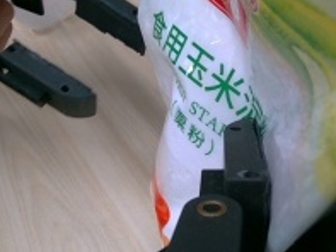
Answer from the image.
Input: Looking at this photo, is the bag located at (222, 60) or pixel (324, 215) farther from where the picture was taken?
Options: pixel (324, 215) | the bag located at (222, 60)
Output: the bag located at (222, 60)
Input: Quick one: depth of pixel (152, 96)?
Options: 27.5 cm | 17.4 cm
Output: 27.5 cm
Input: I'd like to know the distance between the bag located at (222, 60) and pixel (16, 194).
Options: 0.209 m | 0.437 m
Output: 0.209 m
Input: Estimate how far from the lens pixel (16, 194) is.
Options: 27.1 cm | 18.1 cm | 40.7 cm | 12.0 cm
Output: 27.1 cm
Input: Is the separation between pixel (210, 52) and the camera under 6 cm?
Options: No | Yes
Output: No
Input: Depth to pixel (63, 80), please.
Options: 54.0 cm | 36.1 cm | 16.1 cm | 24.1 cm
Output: 16.1 cm
